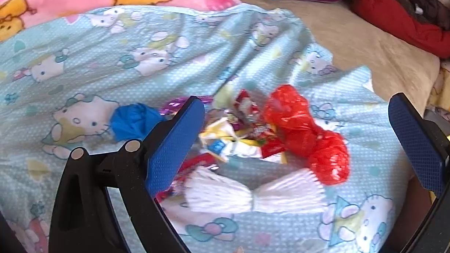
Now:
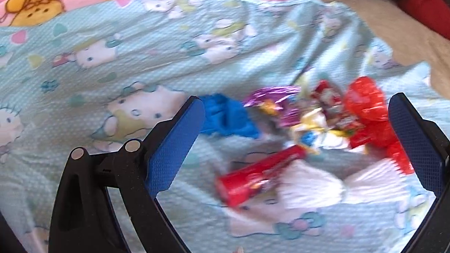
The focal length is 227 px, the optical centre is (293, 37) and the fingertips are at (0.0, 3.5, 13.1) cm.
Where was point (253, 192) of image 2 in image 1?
[164, 195]
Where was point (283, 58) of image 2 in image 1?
[211, 68]
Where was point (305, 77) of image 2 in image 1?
[229, 87]
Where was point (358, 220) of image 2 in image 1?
[274, 229]
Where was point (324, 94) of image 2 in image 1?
[244, 103]
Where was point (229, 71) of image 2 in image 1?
[156, 83]
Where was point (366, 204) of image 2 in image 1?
[281, 214]
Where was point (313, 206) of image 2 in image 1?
[222, 211]
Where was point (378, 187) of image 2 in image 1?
[292, 197]
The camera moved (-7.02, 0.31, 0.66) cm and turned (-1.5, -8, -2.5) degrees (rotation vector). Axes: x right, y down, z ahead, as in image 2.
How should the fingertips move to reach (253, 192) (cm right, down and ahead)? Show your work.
Same point in image 1: (164, 195)
Lens distortion: too large to triangulate
Estimated depth ≈ 16.2 cm
Right of the camera ≈ -3.5 cm
Down from the camera ≈ 13.5 cm
Offset = (right, down, depth) − fingertips = (-3.5, 13.5, 16.2) − (0.0, 3.5, 13.1) = (-3.5, 10.0, 3.1) cm
Is that point where the fingertips would close? no
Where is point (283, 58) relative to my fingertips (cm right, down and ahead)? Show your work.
Same point in image 1: (211, 68)
Lens distortion: too large to triangulate
Estimated depth ≈ 35.4 cm
Right of the camera = (x − centre x) × depth / focal length = (283 − 293) × 35.4 / 227 = -1.6 cm
Down from the camera = (y − centre y) × depth / focal length = (58 − 37) × 35.4 / 227 = 3.3 cm
Offset = (right, down, depth) − fingertips = (-1.6, 3.3, 35.4) − (0.0, 3.5, 13.1) = (-1.6, -0.2, 22.3) cm
Is that point where the fingertips would close? no
